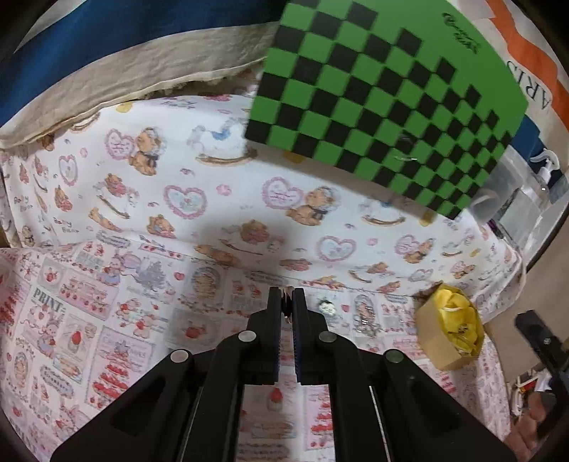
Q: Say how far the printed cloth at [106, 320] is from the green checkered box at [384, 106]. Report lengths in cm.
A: 24.7 centimetres
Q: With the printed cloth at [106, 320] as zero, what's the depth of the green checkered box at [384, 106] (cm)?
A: -4.1 centimetres
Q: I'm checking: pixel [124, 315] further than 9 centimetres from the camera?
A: Yes
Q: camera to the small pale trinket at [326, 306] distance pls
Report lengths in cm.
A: 21.8 centimetres
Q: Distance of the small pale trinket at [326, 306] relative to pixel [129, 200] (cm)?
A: 21.7 centimetres
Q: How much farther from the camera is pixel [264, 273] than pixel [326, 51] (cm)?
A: 14.9 centimetres
